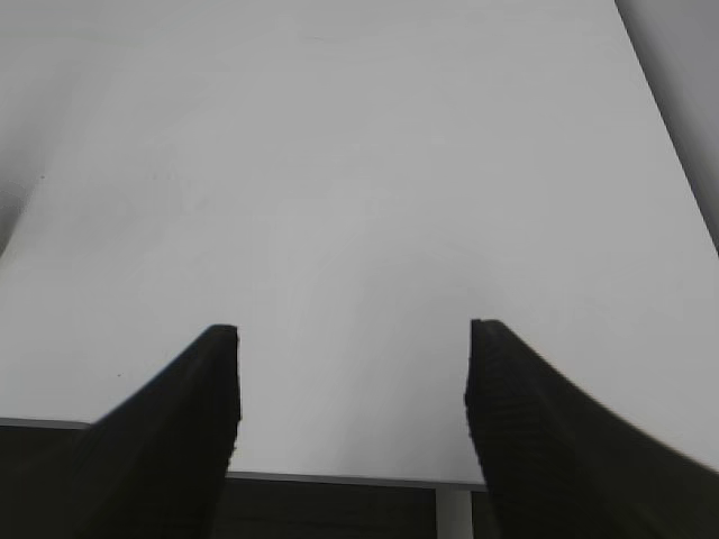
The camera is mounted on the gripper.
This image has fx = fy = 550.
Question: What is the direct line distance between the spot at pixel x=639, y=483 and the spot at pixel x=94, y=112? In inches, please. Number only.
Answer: 21.5

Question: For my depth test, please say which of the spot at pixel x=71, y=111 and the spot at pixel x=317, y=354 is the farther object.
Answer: spot at pixel x=71, y=111

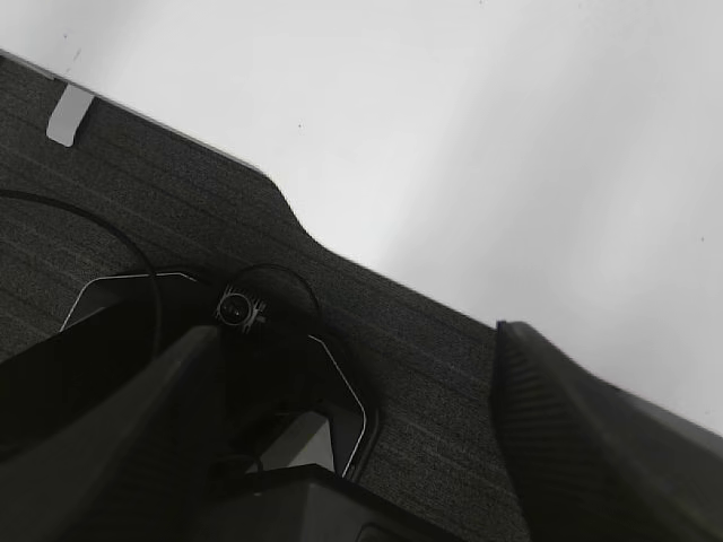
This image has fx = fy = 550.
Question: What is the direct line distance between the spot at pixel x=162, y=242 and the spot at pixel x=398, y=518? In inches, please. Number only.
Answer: 33.0

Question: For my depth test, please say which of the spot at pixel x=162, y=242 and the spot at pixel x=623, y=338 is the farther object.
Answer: spot at pixel x=162, y=242

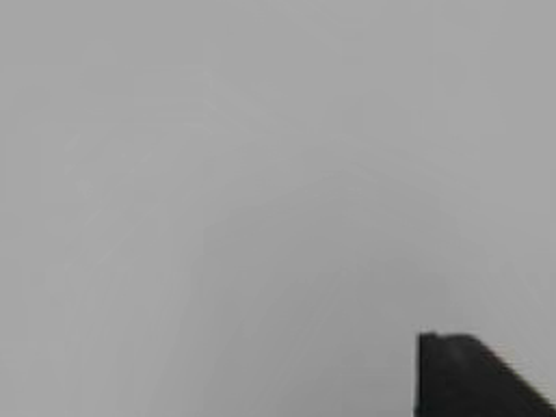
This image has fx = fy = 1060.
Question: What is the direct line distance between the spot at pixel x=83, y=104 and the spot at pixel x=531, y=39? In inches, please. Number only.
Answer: 7.9

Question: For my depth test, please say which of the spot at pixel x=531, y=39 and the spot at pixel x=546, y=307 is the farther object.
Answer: spot at pixel x=531, y=39

